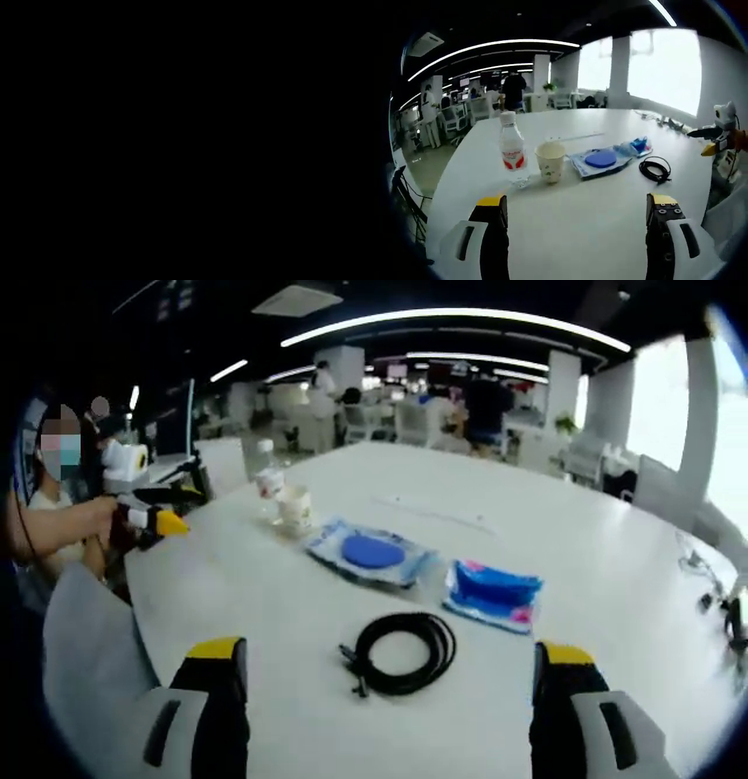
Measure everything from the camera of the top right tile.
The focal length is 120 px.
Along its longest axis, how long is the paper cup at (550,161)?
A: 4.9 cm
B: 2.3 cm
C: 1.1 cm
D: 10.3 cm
D: 10.3 cm
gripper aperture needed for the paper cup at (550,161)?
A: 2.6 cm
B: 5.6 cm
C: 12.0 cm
B: 5.6 cm
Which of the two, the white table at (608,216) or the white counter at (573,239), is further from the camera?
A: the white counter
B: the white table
B: the white table
